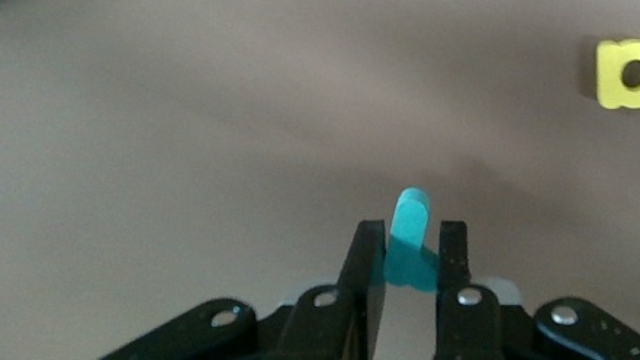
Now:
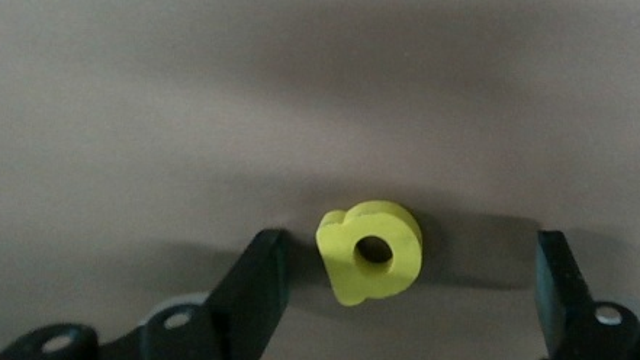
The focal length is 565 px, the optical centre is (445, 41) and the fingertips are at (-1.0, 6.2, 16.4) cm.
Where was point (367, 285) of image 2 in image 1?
[625, 97]
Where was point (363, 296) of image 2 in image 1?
[619, 104]
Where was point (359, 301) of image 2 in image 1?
[615, 107]
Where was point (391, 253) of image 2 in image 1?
out of view
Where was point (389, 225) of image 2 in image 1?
out of view
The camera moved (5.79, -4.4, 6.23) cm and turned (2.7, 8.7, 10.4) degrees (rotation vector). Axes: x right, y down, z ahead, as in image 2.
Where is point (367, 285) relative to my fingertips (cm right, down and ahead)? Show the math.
Same point in image 1: (625, 97)
Lens distortion: small
Corrected for the turn = (625, 97) rotated by (-2.7, -8.7, -10.4) degrees = (544, 97)
Shift in y = 97 − 285 = -188 px
Pixels from centre = 97 − 41 = 56 px
Depth = (focal length × move down − pixels from centre × move ahead) / shift = (565 × (-4.4) − 56 × 6.23) / (-188) = (-2486 − 348.88) / (-188) = -2834.88 / (-188) = 15.1 cm
Right of the camera = (x − centre x) × depth / focal length = (367 − 445) × 15.1 / 565 = -2.1 cm
Down from the camera = (y − centre y) × depth / focal length = (285 − 41) × 15.1 / 565 = 6.5 cm
From the fingertips = (right, down, depth) − fingertips = (-2.1, 6.5, 15.1) − (-1.0, 6.2, 16.4) = (-1.1, 0.3, -1.3) cm
Is that point where the fingertips would close? yes
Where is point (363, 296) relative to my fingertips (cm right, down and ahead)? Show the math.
Same point in image 1: (619, 104)
Lens distortion: small
Corrected for the turn = (619, 104) rotated by (-2.7, -8.7, -10.4) degrees = (540, 104)
Shift in y = 104 − 296 = -192 px
Pixels from centre = 104 − 41 = 63 px
Depth = (focal length × move down − pixels from centre × move ahead) / shift = (565 × (-4.4) − 63 × 6.23) / (-192) = (-2486 − 392.49) / (-192) = -2878.49 / (-192) = 15.0 cm
Right of the camera = (x − centre x) × depth / focal length = (363 − 445) × 15.0 / 565 = -2.2 cm
Down from the camera = (y − centre y) × depth / focal length = (296 − 41) × 15.0 / 565 = 6.8 cm
From the fingertips = (right, down, depth) − fingertips = (-2.2, 6.8, 15.0) − (-1.0, 6.2, 16.4) = (-1.2, 0.6, -1.4) cm
Is that point where the fingertips would close? yes
